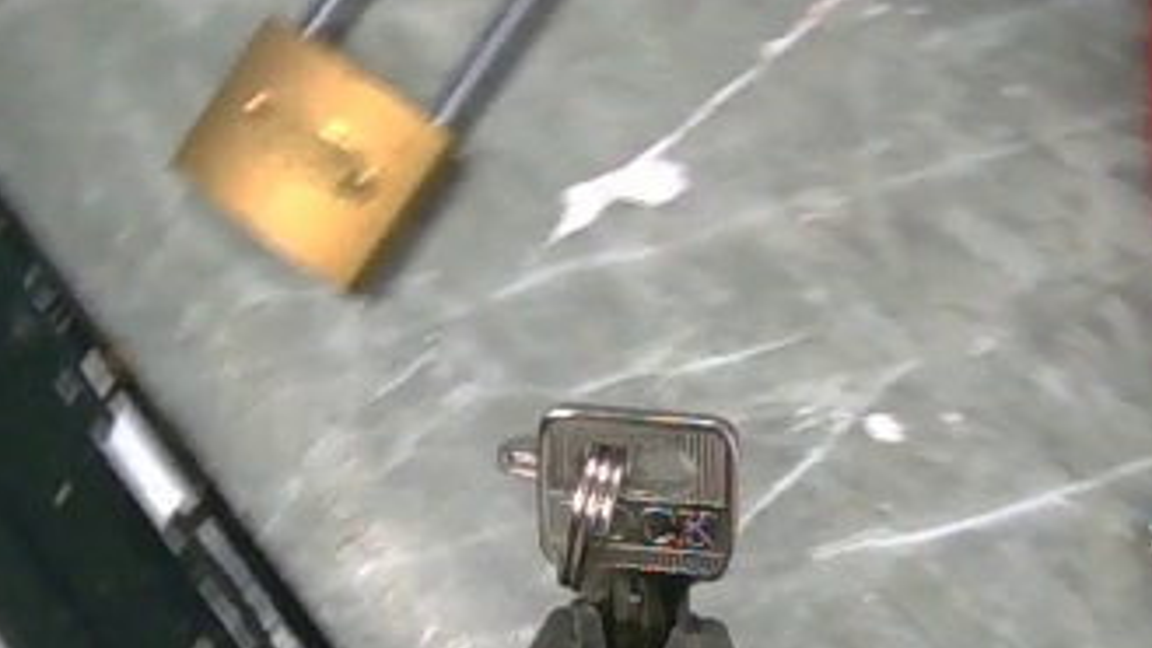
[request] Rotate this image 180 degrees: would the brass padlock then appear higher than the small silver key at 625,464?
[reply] No
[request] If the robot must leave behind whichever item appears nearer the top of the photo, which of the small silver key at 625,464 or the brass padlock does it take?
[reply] The small silver key
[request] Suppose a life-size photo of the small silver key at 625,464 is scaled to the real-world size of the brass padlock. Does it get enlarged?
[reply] Yes
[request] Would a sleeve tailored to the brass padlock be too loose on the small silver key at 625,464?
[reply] Yes
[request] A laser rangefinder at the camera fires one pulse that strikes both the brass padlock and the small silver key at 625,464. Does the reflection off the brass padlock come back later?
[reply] Yes
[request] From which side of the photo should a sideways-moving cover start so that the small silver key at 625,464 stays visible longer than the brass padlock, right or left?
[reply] Left
